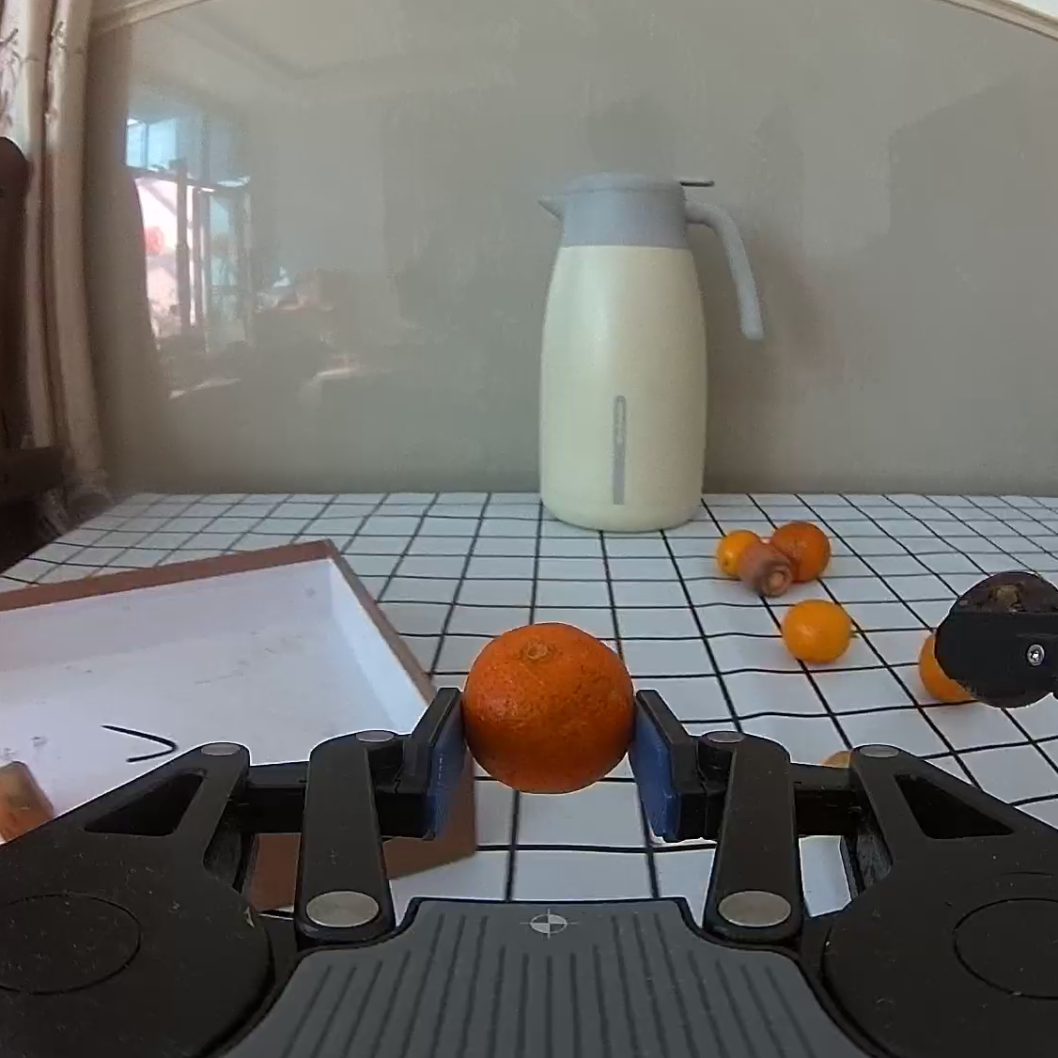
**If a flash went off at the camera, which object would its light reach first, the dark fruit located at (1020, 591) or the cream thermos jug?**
the dark fruit

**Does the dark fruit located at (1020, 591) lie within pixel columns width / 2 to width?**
yes

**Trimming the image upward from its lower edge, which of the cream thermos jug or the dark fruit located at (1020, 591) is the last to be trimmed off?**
the cream thermos jug

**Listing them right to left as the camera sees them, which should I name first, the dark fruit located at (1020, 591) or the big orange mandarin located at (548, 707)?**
the dark fruit

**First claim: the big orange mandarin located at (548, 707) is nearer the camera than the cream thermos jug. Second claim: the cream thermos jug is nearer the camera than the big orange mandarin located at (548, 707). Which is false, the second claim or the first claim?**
the second claim

